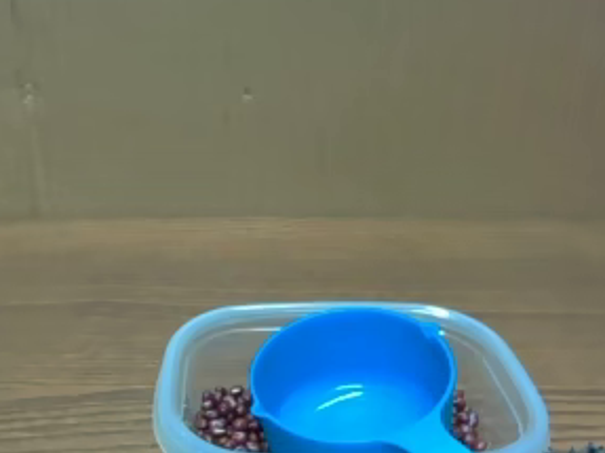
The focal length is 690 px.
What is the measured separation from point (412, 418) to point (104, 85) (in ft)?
1.333

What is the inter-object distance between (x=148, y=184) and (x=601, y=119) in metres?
0.401

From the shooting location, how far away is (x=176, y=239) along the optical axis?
1.919 ft

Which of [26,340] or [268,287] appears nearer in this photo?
[26,340]

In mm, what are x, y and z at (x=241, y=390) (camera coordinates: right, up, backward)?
(-31, -82, -338)

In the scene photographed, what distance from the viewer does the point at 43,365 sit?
1.357ft

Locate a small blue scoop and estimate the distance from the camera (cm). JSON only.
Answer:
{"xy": [359, 390], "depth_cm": 33.9}

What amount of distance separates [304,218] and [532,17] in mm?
250

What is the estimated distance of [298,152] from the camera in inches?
24.46

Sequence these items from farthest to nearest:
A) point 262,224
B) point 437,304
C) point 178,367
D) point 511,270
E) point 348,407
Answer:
point 262,224 → point 511,270 → point 437,304 → point 348,407 → point 178,367

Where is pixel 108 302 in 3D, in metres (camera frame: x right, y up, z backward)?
(-0.143, -0.056, -0.488)

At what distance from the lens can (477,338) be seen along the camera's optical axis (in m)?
0.338

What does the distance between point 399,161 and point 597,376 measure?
0.864ft

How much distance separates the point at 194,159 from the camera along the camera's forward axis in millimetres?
616

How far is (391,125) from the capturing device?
2.030 ft

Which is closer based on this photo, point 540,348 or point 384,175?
point 540,348

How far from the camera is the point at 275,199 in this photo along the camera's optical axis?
637mm

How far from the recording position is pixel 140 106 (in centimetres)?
59.3
